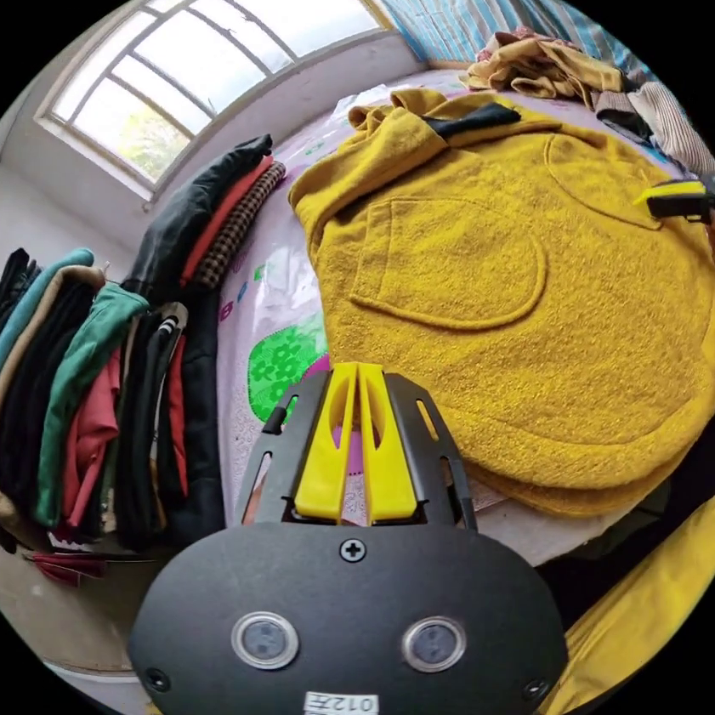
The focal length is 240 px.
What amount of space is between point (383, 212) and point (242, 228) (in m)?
0.45

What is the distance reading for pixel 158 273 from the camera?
352 millimetres

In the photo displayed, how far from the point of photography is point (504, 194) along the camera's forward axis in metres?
0.21

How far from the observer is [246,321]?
352 mm

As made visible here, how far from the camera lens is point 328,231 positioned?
297 mm

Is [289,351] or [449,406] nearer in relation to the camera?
[449,406]

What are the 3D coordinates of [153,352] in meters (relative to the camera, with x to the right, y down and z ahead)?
(-0.329, -0.013, 0.300)

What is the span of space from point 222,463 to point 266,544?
11.55 inches

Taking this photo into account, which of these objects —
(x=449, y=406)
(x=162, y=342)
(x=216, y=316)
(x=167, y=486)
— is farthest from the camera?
(x=216, y=316)

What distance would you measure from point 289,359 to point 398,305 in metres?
0.14

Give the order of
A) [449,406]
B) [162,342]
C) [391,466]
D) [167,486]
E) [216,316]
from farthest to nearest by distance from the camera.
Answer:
1. [216,316]
2. [162,342]
3. [167,486]
4. [449,406]
5. [391,466]

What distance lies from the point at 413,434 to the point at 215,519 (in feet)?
0.96

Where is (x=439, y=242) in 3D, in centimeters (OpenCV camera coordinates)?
(8.8, -12.3, 23.2)

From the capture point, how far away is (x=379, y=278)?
0.793 ft

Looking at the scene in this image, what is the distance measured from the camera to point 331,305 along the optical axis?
24.9 centimetres

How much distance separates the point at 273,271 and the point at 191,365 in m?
0.21

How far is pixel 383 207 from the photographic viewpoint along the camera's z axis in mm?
280

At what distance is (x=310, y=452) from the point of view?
76 millimetres

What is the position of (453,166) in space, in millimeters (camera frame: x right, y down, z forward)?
(142, -279, 269)

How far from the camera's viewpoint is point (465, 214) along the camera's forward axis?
0.23 m

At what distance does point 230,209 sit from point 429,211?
54.0 cm

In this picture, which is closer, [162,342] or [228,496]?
[228,496]

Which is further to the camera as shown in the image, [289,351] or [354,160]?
[354,160]
